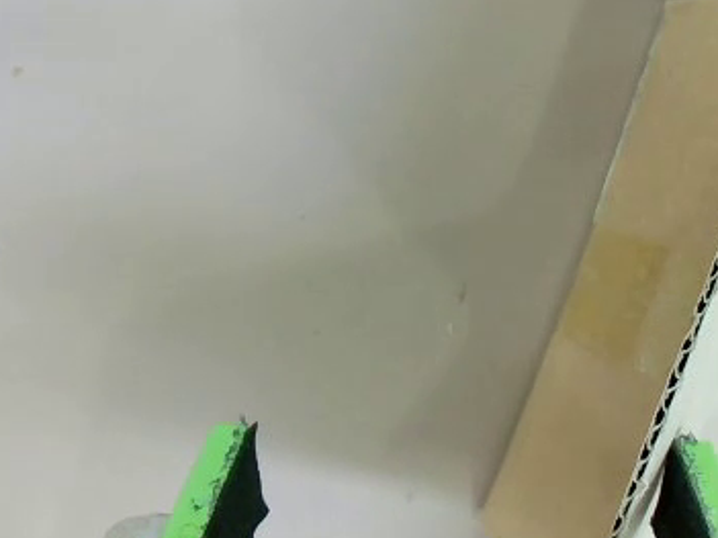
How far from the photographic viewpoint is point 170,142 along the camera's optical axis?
26.2 centimetres

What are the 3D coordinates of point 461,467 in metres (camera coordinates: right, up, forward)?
(0.045, -0.088, 0.318)

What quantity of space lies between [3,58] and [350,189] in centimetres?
14.0

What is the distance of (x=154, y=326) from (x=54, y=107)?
0.089 metres

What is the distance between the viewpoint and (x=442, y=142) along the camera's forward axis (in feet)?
0.950

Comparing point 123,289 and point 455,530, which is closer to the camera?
point 123,289

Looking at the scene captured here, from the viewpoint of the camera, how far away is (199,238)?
271 millimetres

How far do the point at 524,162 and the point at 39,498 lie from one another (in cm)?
24.1

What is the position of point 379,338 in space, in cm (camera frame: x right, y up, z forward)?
(0.8, -2.8, 29.7)

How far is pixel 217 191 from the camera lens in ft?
0.885

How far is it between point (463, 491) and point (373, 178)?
0.145 metres

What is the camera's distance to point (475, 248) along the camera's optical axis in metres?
0.301

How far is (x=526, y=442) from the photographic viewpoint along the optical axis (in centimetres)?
31.4

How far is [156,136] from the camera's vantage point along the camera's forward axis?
0.260 meters

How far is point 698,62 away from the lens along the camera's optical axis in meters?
0.278

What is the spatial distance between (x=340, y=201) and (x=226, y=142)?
4.9 centimetres

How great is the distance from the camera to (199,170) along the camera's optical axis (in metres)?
0.267

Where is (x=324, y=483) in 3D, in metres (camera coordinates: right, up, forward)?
(-0.015, -0.090, 0.302)

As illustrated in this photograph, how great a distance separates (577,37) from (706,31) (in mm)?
56

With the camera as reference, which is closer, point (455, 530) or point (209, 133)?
point (209, 133)

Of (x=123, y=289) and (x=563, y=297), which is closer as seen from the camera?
(x=123, y=289)
